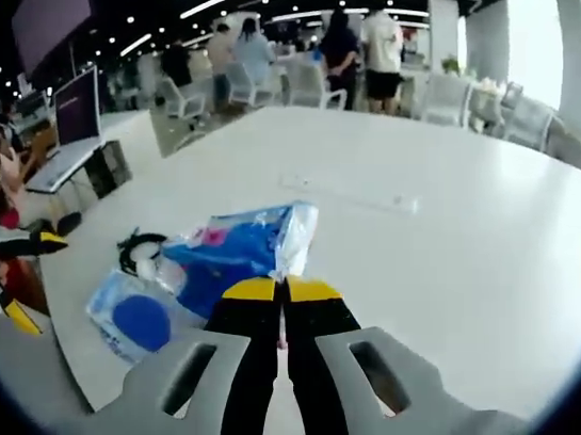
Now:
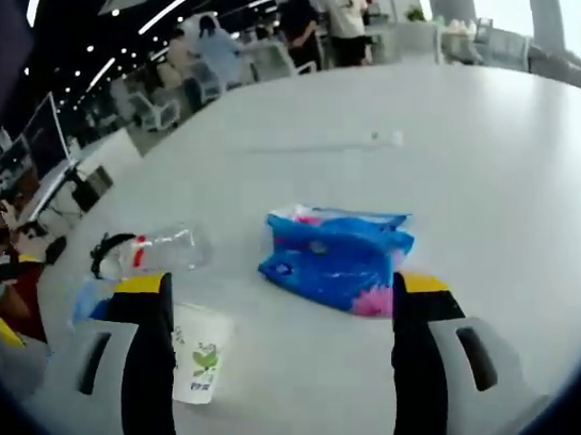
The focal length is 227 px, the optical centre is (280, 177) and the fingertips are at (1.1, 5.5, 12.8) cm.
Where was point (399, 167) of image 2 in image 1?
[408, 234]
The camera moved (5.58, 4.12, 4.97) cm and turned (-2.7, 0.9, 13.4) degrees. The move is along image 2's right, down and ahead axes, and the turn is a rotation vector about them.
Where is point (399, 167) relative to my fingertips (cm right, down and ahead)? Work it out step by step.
Match in image 1: (408, 234)
Lens distortion: too large to triangulate
Depth ≈ 27.2 cm
Right of the camera ≈ 15.8 cm
Down from the camera ≈ -1.2 cm
Offset = (right, down, depth) - fingertips = (15.8, -1.2, 27.2) - (1.1, 5.5, 12.8) = (14.7, -6.7, 14.4) cm
If I closed now, would that point be between the fingertips? no
